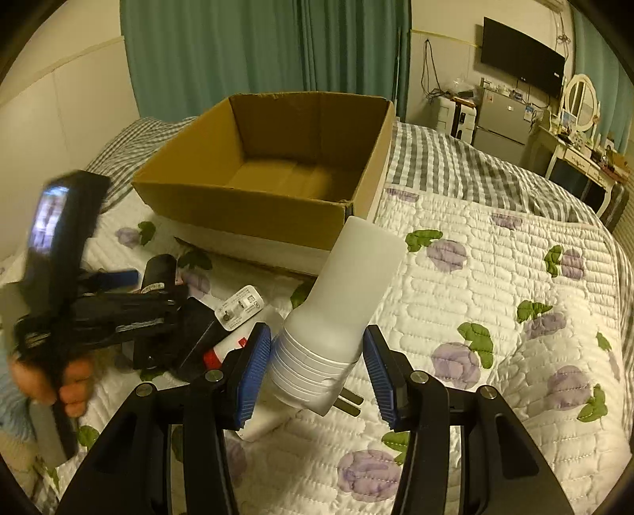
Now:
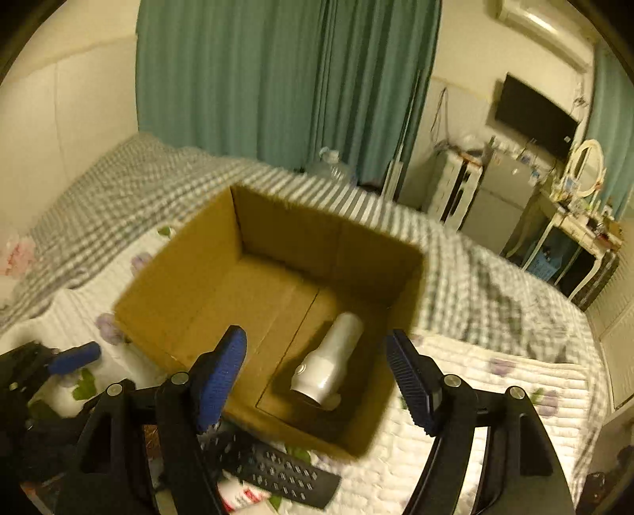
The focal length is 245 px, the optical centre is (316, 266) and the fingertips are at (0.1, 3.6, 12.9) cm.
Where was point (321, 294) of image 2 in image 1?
[314, 172]
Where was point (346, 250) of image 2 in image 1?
[327, 122]
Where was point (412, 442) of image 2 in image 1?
[429, 283]
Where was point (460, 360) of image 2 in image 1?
[460, 212]
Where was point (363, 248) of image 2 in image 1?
[341, 115]
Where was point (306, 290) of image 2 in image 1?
[301, 171]
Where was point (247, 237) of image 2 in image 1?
[248, 144]
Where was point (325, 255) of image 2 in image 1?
[312, 134]
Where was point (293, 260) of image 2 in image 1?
[287, 152]
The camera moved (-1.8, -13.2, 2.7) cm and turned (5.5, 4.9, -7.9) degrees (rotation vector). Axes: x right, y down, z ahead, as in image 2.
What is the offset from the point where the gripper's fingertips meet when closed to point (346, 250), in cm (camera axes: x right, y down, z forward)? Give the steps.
Same point in image 1: (327, 122)
Lens distortion: too large to triangulate
Depth ~ 24.9 cm
Right of the camera = (x - centre x) * depth / focal length = (346 - 316) * 24.9 / 245 = 3.0 cm
Down from the camera = (y - centre y) * depth / focal length = (250 - 266) * 24.9 / 245 = -1.6 cm
From the fingertips = (right, down, depth) - fingertips = (3.0, -1.6, 24.9) - (0.1, 3.6, 12.9) = (2.9, -5.2, 12.0) cm
Would the fingertips close on that exact spot? no
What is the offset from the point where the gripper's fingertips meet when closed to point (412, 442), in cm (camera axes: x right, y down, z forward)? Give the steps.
Same point in image 1: (429, 283)
Lens distortion: too large to triangulate
Depth ~ 18.9 cm
Right of the camera ~ 9.8 cm
Down from the camera ~ 18.1 cm
From the fingertips = (right, down, depth) - fingertips = (9.8, 18.1, 18.9) - (0.1, 3.6, 12.9) = (9.7, 14.5, 6.0) cm
Would the fingertips close on that exact spot? no
